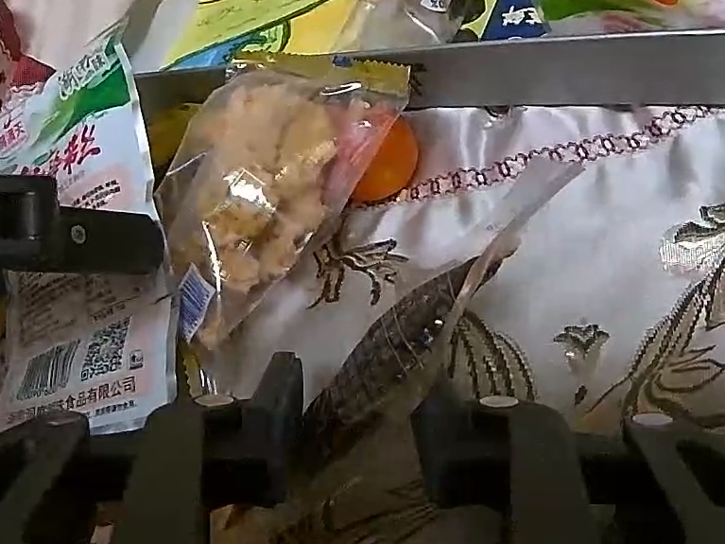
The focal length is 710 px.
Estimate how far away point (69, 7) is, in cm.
41.0
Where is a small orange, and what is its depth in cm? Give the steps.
Position in the image: (392, 168)
Edge pixels: (371, 203), (412, 133)
Apparent size = sqrt((412 - 371)^2 + (203 - 133)^2) = 81 px
Actual size: about 2.8 cm
Distance from the camera = focal length * actual size / apparent size = 710 * 2.8 / 81 = 24.5 cm
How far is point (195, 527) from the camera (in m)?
0.064
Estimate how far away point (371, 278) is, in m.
0.211
